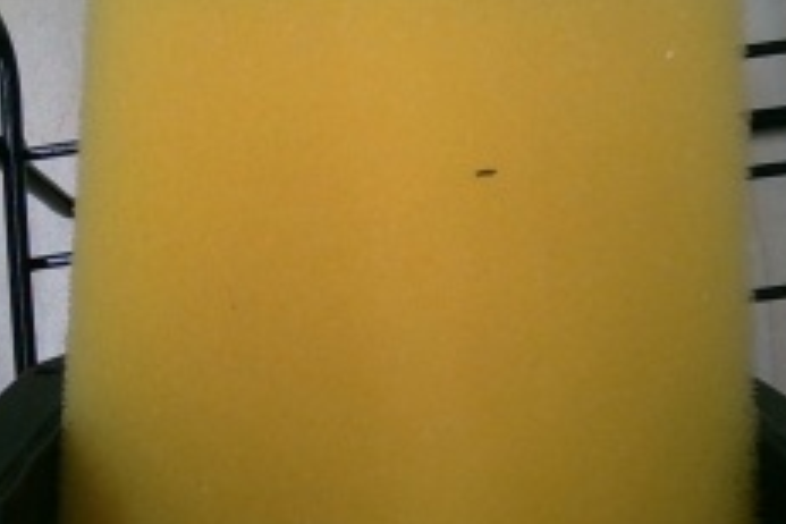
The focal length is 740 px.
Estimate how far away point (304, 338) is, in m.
0.072
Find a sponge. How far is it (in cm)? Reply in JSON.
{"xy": [403, 338], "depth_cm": 7.2}
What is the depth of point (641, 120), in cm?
7.2
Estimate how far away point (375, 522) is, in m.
0.072
